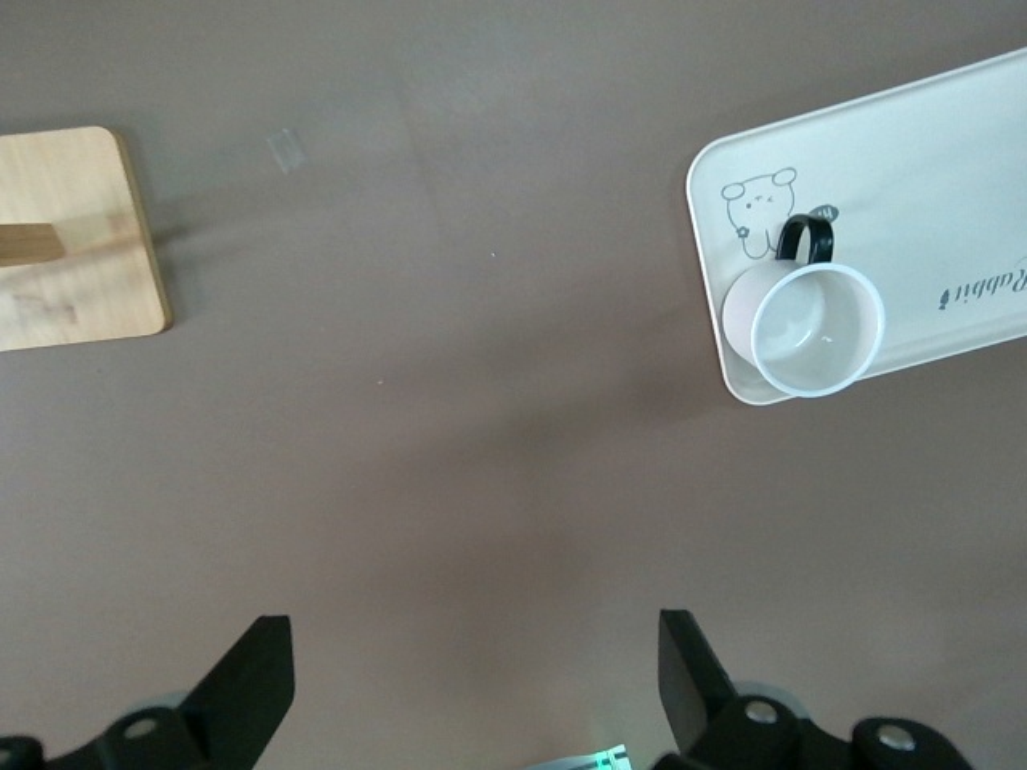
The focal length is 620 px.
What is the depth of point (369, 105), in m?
0.47
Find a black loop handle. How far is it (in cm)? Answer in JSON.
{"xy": [822, 236], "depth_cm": 42.4}
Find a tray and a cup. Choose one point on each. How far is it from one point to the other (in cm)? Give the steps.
Tray: at (915, 167), depth: about 48.1 cm
Cup: at (804, 321), depth: about 51.4 cm
Difference across the image: about 13.7 cm
Depth difference = 51.4 - 48.1 = 3.3 cm
Total distance = sqrt(difference across the image^2 + depth difference^2) = sqrt(13.7^2 + 3.3^2) = 14.1 cm
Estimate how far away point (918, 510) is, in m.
0.56
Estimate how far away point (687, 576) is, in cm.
57.9
